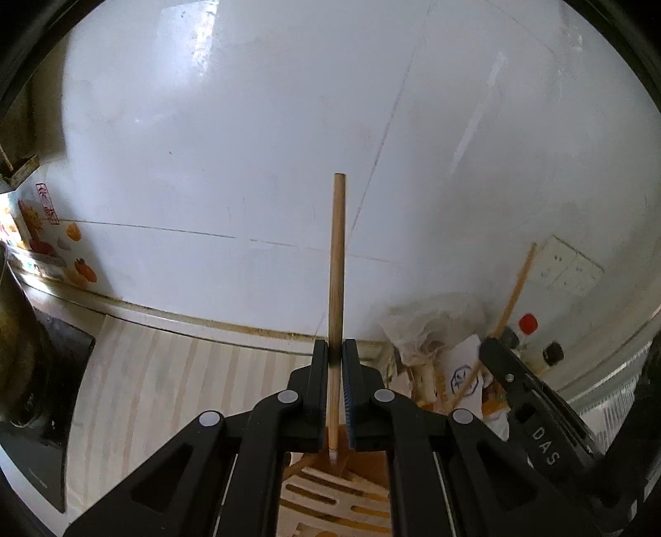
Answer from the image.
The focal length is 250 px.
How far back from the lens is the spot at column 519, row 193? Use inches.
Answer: The depth is 7.8 inches.
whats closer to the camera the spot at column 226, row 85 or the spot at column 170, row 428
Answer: I'd say the spot at column 226, row 85.
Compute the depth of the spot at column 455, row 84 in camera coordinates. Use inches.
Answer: I'd estimate 5.2 inches.
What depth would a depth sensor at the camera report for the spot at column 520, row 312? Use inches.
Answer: I'd estimate 14.5 inches.
